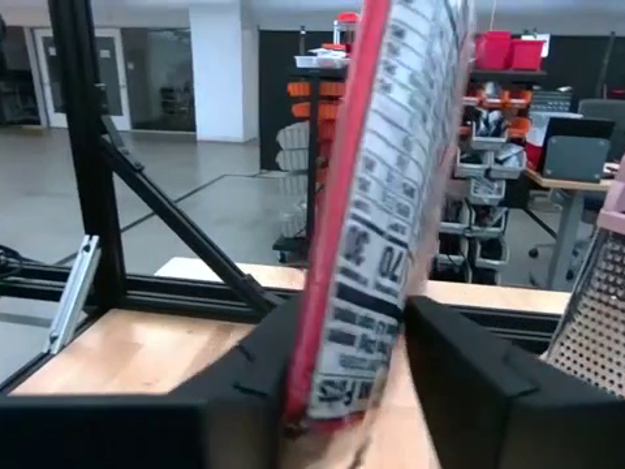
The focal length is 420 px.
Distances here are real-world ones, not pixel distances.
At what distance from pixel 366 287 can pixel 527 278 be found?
9.281 feet

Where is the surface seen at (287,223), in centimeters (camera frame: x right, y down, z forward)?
(-17.2, -7.5, 286.9)

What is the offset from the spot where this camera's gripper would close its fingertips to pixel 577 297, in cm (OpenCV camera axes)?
(25.2, 4.3, 30.5)

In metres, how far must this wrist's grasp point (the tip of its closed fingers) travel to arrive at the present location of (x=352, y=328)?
0.026

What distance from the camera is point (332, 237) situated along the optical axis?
0.081 meters

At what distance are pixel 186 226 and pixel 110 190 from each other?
11.7 centimetres

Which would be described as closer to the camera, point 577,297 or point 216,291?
point 577,297

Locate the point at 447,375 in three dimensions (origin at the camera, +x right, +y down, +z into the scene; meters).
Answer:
(0.025, 0.026, 0.078)

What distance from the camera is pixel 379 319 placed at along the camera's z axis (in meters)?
0.087

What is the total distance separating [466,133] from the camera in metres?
1.988

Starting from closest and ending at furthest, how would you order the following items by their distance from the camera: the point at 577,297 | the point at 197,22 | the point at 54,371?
the point at 577,297
the point at 54,371
the point at 197,22

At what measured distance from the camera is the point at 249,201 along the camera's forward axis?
11.800 ft

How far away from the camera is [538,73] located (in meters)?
1.844

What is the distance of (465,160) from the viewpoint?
2.026 m

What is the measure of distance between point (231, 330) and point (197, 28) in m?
5.124

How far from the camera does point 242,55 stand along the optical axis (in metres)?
4.874

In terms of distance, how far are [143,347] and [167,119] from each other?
17.060 feet

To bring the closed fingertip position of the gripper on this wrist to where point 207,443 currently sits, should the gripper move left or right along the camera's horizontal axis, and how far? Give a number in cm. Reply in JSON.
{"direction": "left", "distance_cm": 2.0}

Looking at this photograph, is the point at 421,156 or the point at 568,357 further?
the point at 568,357

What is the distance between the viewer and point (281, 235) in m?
2.867

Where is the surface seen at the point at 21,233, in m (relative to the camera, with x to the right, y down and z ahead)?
(-1.929, -0.005, 2.789)

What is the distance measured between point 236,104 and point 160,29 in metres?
1.209

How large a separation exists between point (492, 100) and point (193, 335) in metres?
1.832

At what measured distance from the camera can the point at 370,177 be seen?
83 mm

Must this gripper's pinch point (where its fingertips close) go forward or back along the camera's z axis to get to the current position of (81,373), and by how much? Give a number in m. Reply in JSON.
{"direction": "forward", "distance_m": 0.359}

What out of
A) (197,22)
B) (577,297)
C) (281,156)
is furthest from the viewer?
(197,22)

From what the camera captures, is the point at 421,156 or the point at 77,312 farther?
the point at 77,312
